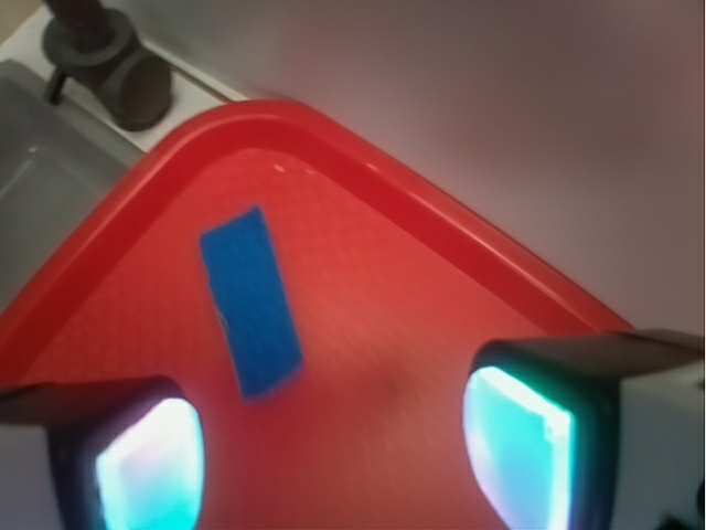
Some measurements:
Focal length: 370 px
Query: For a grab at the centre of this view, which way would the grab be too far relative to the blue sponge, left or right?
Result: right
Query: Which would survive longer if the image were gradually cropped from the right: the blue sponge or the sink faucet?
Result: the sink faucet
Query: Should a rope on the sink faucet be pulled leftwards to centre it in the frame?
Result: no
